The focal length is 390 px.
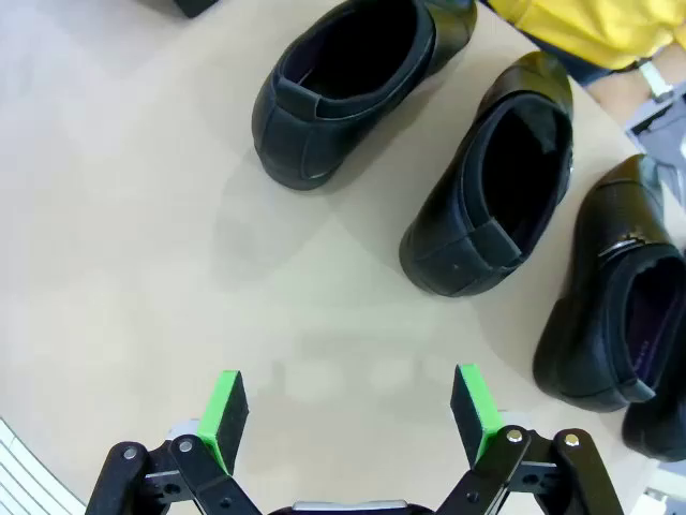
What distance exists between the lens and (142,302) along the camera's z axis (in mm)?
244

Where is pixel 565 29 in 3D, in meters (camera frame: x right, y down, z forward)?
(0.268, -0.281, 0.351)

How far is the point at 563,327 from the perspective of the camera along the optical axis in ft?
0.839

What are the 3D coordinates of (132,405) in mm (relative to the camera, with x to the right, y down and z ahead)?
(-146, 98, 232)

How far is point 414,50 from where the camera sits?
192 millimetres

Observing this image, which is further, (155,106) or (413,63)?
(155,106)

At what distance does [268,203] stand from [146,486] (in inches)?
8.34

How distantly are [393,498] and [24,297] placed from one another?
0.319 m

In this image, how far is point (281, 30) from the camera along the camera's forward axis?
0.957ft

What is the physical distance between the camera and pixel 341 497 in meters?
0.244

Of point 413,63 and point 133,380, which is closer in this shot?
point 413,63

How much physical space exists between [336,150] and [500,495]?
0.194m

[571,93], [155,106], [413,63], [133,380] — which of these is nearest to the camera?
[413,63]

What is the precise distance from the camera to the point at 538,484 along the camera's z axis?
85mm

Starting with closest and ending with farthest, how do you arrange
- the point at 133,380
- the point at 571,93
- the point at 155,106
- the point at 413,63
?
the point at 413,63 → the point at 133,380 → the point at 155,106 → the point at 571,93

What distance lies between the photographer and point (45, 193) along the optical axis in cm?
24.2

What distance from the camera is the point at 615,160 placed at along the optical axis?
1.083ft

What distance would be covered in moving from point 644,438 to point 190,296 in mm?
415

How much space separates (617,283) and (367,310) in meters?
0.180

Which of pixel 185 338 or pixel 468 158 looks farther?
pixel 185 338

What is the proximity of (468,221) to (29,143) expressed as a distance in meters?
0.347

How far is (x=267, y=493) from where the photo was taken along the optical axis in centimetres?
23.7

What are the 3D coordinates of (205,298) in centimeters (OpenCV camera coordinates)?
(-9.2, 2.3, 25.2)
